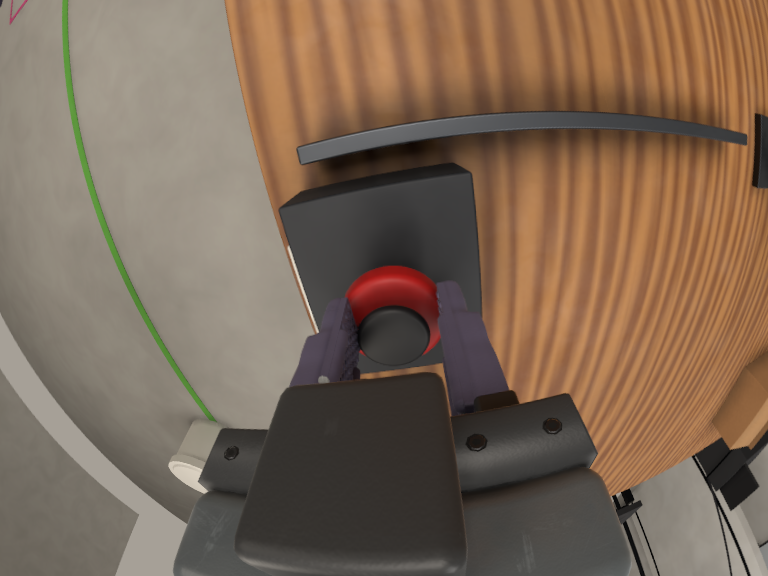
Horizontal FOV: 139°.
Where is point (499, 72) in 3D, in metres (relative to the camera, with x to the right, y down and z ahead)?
(0.077, -0.144, 0.168)

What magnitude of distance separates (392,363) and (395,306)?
33mm

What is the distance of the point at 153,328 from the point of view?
128.7 centimetres

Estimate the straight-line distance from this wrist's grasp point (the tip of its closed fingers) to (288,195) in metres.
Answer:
0.122

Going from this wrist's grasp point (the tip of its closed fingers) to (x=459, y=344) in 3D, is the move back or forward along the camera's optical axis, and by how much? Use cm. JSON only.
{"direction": "back", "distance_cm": 5.1}

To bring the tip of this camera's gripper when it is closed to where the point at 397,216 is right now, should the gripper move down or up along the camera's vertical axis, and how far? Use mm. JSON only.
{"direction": "up", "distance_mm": 52}

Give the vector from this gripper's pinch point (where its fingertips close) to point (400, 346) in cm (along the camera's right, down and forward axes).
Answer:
(0.2, 1.6, -0.6)

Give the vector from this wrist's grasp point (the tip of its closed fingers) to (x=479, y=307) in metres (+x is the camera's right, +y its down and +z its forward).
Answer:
(0.055, 0.000, 0.039)

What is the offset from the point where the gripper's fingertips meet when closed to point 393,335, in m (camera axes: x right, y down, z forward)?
(-0.002, 0.010, -0.009)

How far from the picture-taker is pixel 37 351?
1.524 meters

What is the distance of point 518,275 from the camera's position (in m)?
0.240

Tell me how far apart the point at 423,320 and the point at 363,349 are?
1.30 inches

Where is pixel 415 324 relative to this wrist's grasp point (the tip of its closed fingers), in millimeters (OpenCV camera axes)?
(8, 4, -12)

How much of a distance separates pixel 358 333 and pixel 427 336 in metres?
0.033

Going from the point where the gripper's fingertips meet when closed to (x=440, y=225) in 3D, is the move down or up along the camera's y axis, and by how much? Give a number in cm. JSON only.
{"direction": "up", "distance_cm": 4.7}

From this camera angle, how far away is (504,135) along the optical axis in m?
0.189

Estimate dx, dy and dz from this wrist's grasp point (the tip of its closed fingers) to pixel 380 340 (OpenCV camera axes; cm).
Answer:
(-0.8, 1.3, -0.7)

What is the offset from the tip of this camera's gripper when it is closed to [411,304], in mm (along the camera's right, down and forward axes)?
(7, -4, -2)

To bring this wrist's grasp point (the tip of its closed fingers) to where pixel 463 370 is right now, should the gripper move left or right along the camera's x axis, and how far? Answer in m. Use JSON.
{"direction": "right", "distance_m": 0.019}

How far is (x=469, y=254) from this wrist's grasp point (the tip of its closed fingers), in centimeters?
5.8
